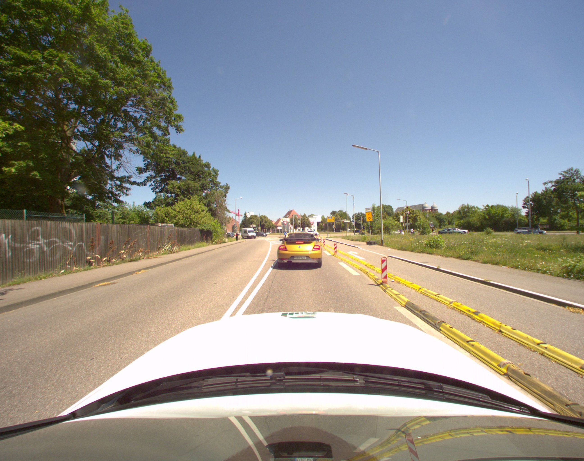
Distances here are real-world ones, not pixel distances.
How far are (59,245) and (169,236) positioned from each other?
25.8ft

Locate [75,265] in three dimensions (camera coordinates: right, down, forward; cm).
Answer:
(-930, 149, 923)

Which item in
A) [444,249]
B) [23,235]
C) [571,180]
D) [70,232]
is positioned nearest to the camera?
[23,235]

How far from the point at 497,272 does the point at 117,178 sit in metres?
27.4

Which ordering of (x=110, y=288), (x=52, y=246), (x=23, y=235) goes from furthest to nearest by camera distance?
(x=52, y=246), (x=23, y=235), (x=110, y=288)

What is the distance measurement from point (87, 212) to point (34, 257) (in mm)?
32666

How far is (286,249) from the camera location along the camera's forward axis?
826 centimetres

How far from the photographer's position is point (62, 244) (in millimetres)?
8712

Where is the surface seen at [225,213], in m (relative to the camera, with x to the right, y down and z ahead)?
(-12.12, -2.71, 37.35)

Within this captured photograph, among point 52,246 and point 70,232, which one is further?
point 70,232

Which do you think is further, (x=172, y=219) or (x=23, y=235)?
(x=172, y=219)

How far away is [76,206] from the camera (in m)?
28.7

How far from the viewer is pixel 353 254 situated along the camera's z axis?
13812 mm

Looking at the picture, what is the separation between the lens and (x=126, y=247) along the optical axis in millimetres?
12300

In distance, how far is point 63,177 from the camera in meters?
17.4

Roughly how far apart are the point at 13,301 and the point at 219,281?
14.9 feet

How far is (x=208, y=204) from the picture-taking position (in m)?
35.6

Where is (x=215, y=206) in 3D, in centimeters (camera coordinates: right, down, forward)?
(-1344, -377, 3653)

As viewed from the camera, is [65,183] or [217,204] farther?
[217,204]

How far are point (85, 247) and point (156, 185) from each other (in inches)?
1223

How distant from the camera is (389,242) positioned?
751 inches

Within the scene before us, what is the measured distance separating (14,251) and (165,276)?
4.49 m

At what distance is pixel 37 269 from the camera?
775 centimetres
